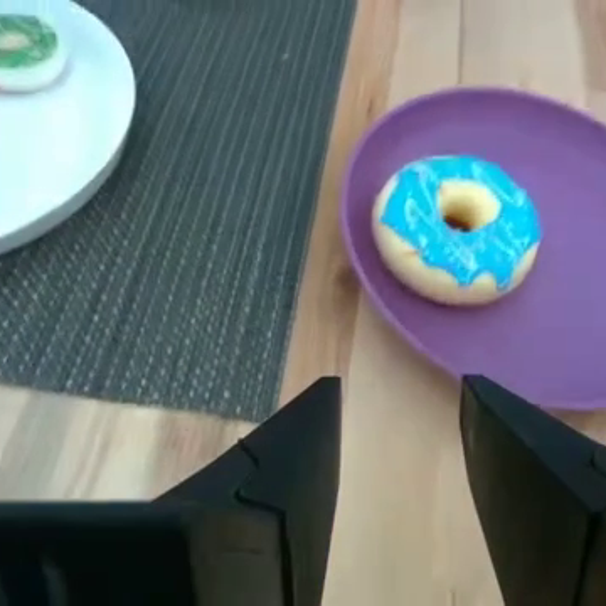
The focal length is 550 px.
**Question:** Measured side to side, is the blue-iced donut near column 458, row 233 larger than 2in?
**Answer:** Yep

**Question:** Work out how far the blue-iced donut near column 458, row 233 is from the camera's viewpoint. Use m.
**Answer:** 0.256m

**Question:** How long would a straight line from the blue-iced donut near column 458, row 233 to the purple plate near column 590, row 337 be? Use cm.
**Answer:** 8.5cm

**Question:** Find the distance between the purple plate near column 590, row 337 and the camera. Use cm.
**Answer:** 26.9cm

